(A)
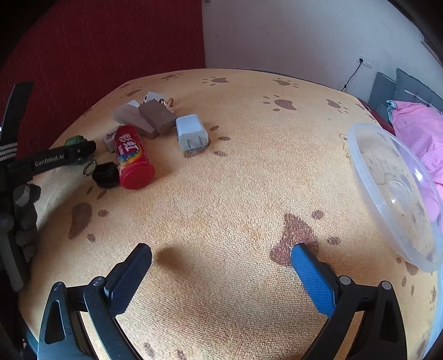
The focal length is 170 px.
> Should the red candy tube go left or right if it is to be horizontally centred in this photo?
Right
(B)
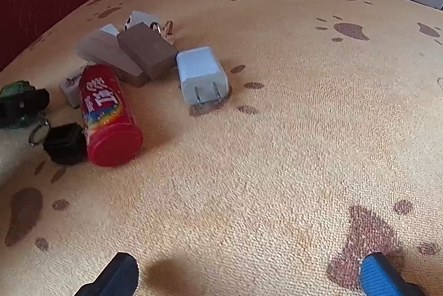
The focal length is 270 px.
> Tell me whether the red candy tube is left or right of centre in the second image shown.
Left
